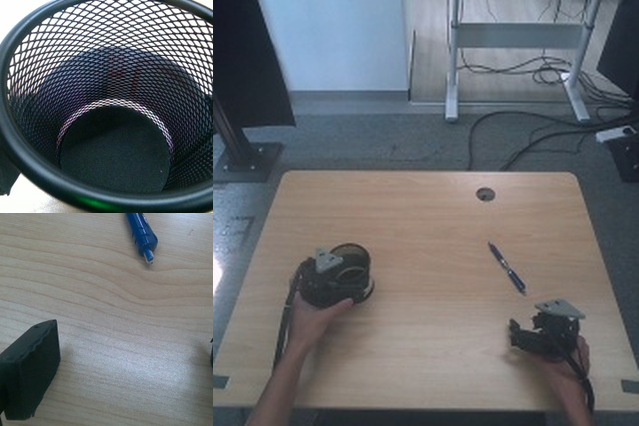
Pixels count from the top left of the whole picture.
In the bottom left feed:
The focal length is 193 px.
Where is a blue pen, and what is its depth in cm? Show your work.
Location: (143, 233)
Opposite edges: (133, 240), (153, 233)
Size in pixels = sqrt((153 - 133)^2 + (240 - 233)^2) = 21 px
Actual size ≈ 1.5 cm
Distance from the camera = focal length * actual size / size in pixels = 193 * 1.5 / 21 = 13.8 cm
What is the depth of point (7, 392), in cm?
6.1
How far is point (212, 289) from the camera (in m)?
0.123
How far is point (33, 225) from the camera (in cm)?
15.4
